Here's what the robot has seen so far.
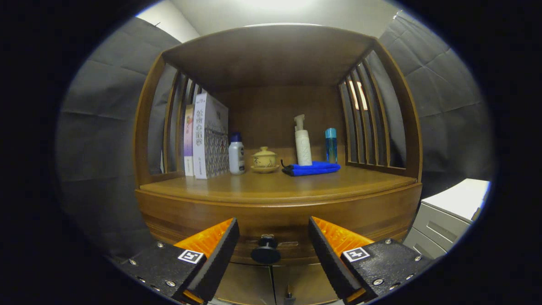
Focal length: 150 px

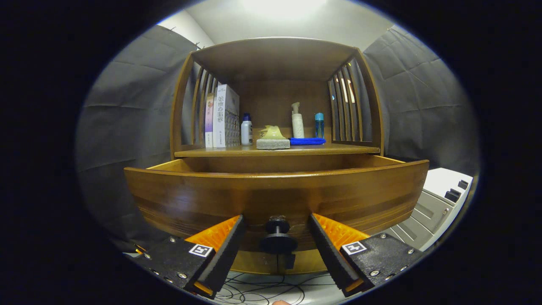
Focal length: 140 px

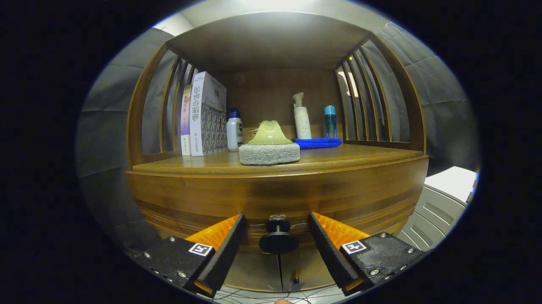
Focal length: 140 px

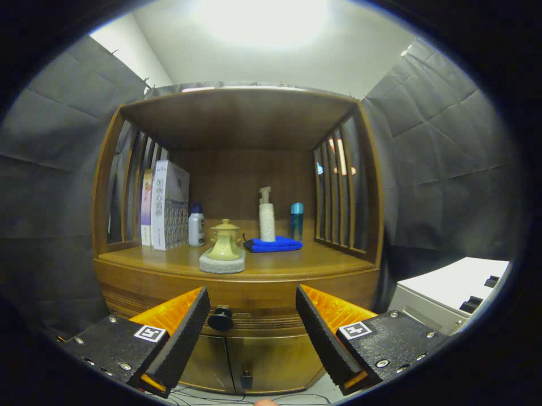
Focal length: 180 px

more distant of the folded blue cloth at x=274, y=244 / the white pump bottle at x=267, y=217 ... the white pump bottle
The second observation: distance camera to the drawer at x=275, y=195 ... 145mm
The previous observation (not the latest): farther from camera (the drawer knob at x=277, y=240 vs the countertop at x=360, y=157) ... the countertop
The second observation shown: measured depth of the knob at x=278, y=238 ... 108mm
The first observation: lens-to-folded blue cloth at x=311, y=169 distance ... 364mm
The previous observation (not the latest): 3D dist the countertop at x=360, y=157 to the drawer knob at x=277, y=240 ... 154mm
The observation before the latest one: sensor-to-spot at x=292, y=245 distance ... 106mm
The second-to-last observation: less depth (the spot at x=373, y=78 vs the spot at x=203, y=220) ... the spot at x=203, y=220
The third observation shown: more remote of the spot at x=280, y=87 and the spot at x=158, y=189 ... the spot at x=280, y=87
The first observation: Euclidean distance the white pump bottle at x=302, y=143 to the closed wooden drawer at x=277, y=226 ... 320mm
